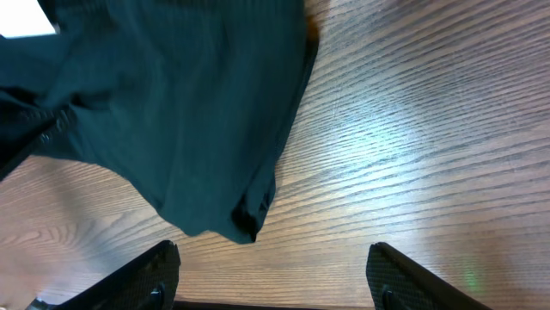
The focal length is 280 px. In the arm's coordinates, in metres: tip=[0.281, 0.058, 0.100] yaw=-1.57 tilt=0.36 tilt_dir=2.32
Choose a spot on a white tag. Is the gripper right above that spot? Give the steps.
White tag: at (23, 20)
Spot straight below the gripper: (319, 105)
Gap right in the image ~ -0.217 m
Gap up in the image ~ 0.036 m
Image right, in the arm's axes = (cos(yaw), sin(yaw)) = (cos(-1.57), sin(-1.57)) = (0.001, -1.000)
Image up, in the arm's axes = (-sin(yaw), cos(yaw)) = (1.000, 0.001)
Move = gap right * image right + gap up * image up = -0.217 * (0.001, -1.000) + 0.036 * (1.000, 0.001) = (0.036, 0.217) m
Goal = tip + move = (0.281, 0.058) + (0.036, 0.217) = (0.317, 0.275) m
Length of the move = sqrt(0.036**2 + 0.217**2) = 0.220 m
Lined up (within 0.02 m)? 0.220 >= 0.02, so no
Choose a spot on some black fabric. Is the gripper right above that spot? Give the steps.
Black fabric: at (113, 95)
Spot straight below the gripper: (319, 105)
Gap right in the image ~ -0.157 m
Gap up in the image ~ -0.012 m, ignoring height (the point only appears above the landing spot because of the viewpoint)
Image right, in the arm's axes = (cos(yaw), sin(yaw)) = (cos(-1.57), sin(-1.57)) = (0.001, -1.000)
Image up, in the arm's axes = (-sin(yaw), cos(yaw)) = (1.000, 0.001)
Move = gap right * image right + gap up * image up = -0.157 * (0.001, -1.000) + (-0.012) * (1.000, 0.001) = (-0.012, 0.157) m
Goal = tip + move = (0.281, 0.058) + (-0.012, 0.157) = (0.269, 0.215) m
Length of the move = sqrt((-0.012)**2 + 0.157**2) = 0.157 m
Lined up (within 0.02 m)? 0.157 >= 0.02, so no
